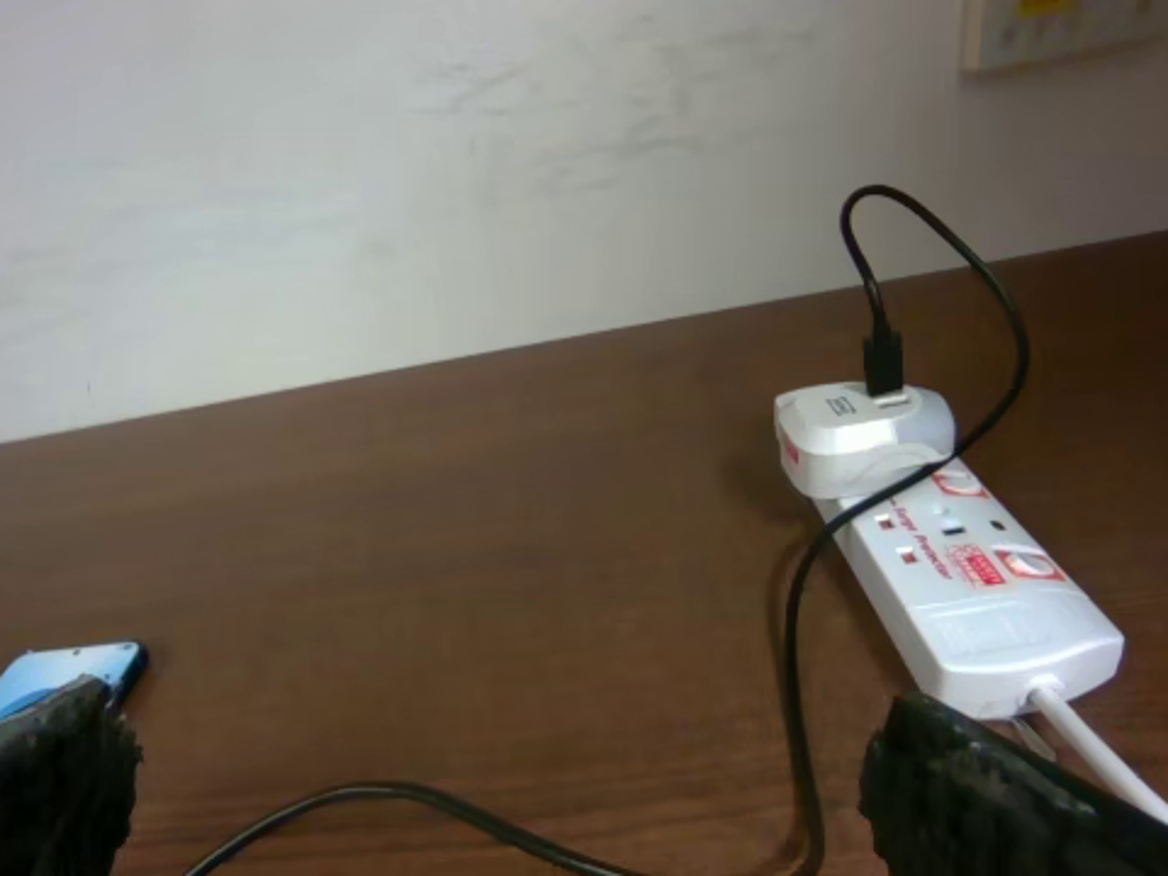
What is the Euclidean distance between the white adapter at column 857, row 439 and the phone at column 40, row 670 (mm)? Answer: 393mm
I'd like the real length of the white adapter at column 857, row 439, please. Give it in mm. Answer: 71mm
how wide is the white adapter at column 857, row 439, more than 100mm? Answer: No
